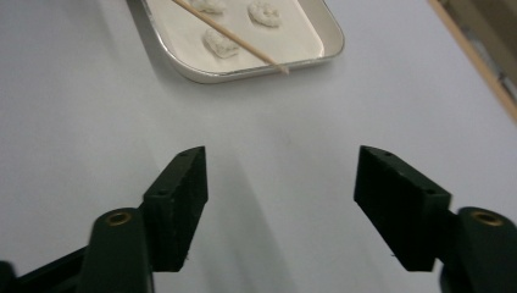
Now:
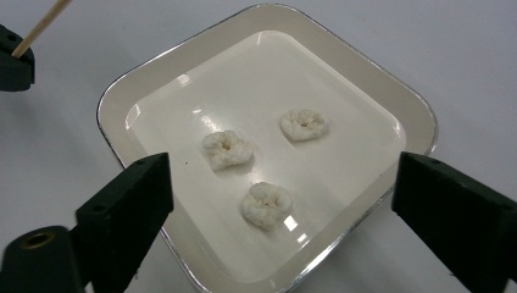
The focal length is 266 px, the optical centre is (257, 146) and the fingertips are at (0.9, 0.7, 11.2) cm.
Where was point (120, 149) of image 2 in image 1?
out of view
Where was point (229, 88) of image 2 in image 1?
out of view
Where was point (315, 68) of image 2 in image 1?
out of view
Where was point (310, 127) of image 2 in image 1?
[268, 16]
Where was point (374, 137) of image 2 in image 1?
[305, 45]
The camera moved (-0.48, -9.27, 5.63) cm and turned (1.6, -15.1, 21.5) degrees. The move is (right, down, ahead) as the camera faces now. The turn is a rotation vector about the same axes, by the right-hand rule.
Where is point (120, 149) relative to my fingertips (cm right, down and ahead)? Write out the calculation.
Match in image 1: out of view, so can't triangulate
Estimated depth ≈ 14.9 cm
Right of the camera = (x - centre x) × depth / focal length = (120 - 257) × 14.9 / 266 = -7.7 cm
Down from the camera = (y - centre y) × depth / focal length = (149 - 146) × 14.9 / 266 = 0.2 cm
Offset = (right, down, depth) - fingertips = (-7.7, 0.2, 14.9) - (0.9, 0.7, 11.2) = (-8.6, -0.5, 3.7) cm
Between the fingers? no
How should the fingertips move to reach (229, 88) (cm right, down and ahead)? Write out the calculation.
Match in image 1: out of view, so can't triangulate
Estimated depth ≈ 17.6 cm
Right of the camera = (x - centre x) × depth / focal length = (229 - 257) × 17.6 / 266 = -1.9 cm
Down from the camera = (y - centre y) × depth / focal length = (88 - 146) × 17.6 / 266 = -3.8 cm
Offset = (right, down, depth) - fingertips = (-1.9, -3.8, 17.6) - (0.9, 0.7, 11.2) = (-2.8, -4.5, 6.4) cm
Between the fingers? no
